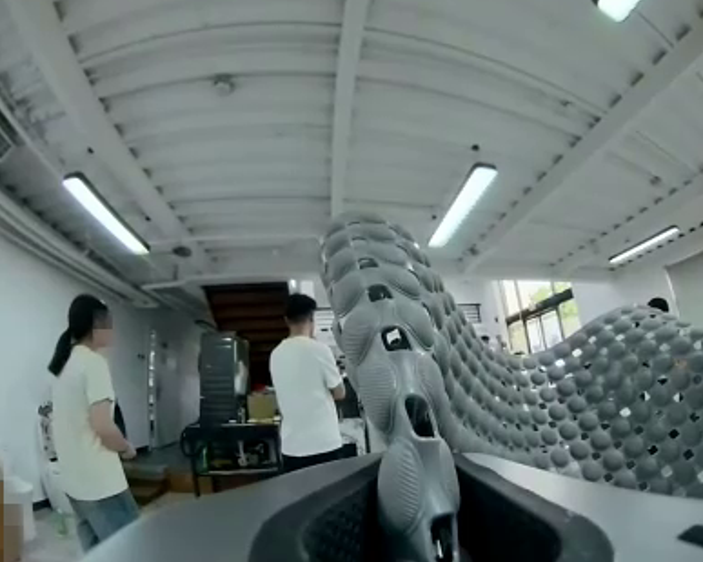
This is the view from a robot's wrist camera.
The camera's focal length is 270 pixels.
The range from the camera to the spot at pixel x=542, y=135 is 1663 mm.
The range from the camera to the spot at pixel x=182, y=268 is 3392 mm.
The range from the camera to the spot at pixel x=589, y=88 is 1195 mm.
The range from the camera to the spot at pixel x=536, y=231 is 2972 mm.
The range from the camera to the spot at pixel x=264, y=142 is 1932 mm.
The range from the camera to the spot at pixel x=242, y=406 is 3196 mm.
